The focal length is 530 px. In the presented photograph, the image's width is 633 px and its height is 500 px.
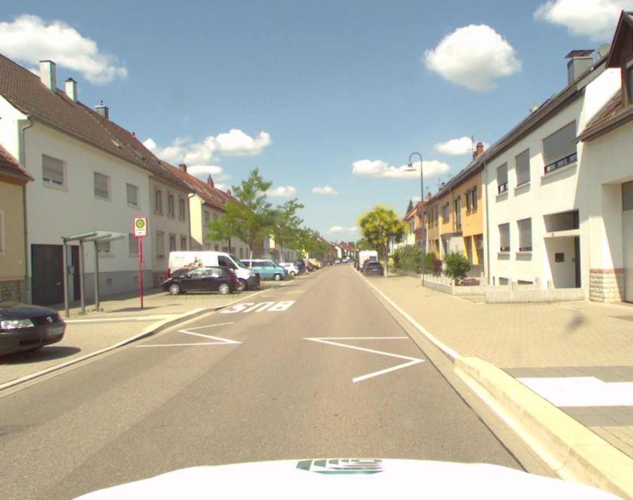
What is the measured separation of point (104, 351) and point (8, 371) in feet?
6.41

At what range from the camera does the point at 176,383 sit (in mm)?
6908

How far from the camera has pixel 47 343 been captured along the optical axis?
9.10 metres

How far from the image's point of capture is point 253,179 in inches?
1301

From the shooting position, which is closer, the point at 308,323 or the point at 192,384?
the point at 192,384

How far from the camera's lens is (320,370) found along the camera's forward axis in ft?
24.6

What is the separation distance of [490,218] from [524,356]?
22093 mm

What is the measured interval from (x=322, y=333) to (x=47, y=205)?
1610 centimetres

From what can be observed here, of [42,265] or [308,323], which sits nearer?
[308,323]

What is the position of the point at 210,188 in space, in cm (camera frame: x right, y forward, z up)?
(-1316, 6642, 753)

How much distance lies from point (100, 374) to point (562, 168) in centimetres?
1608

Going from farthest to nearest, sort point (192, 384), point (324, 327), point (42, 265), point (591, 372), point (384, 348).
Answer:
point (42, 265) → point (324, 327) → point (384, 348) → point (192, 384) → point (591, 372)

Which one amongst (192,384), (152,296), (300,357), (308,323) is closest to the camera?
(192,384)

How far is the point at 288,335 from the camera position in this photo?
36.7 ft

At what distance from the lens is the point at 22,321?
8771mm

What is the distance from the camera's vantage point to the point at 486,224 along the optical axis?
29.2m

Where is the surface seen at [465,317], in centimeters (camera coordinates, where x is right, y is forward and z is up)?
(378, 1321, -170)

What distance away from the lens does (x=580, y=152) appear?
1661 centimetres

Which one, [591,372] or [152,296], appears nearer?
[591,372]

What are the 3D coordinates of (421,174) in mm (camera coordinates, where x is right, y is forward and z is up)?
(5663, 28183, 3941)

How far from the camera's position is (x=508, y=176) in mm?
24560

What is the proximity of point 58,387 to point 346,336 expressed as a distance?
18.6ft

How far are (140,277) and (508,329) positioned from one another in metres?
25.6
